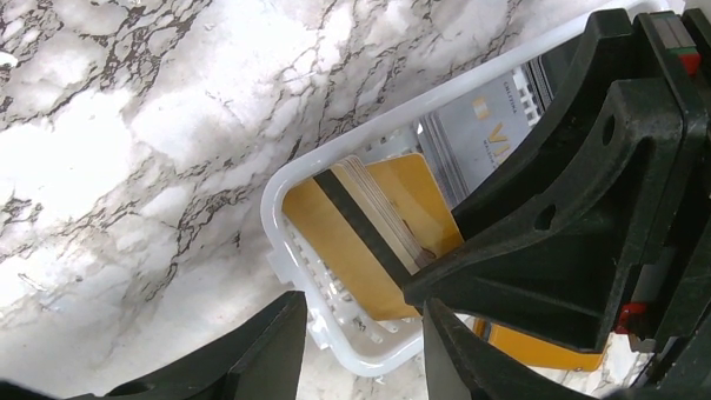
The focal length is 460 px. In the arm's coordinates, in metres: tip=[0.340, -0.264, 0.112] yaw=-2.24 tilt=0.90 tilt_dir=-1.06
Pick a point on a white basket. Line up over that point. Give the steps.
White basket: at (370, 347)
Spot straight below the gripper: (312, 289)
Gap right in the image ≈ 0.038 m
Gap up in the image ≈ -0.036 m
Image right, in the arm's axes = (cos(yaw), sin(yaw)) = (cos(-2.24), sin(-2.24)) = (-0.620, -0.784)
Image up, in the arm's axes = (-sin(yaw), cos(yaw)) = (0.784, -0.620)
Move = gap right * image right + gap up * image up = 0.038 * (-0.620, -0.784) + (-0.036) * (0.784, -0.620) = (-0.052, -0.007) m
Goal = tip + move = (0.340, -0.264) + (-0.052, -0.007) = (0.288, -0.271) m
Length of the move = sqrt((-0.052)^2 + (-0.007)^2) = 0.052 m
Lined up already (within 0.02 m)? 0.052 >= 0.02, so no
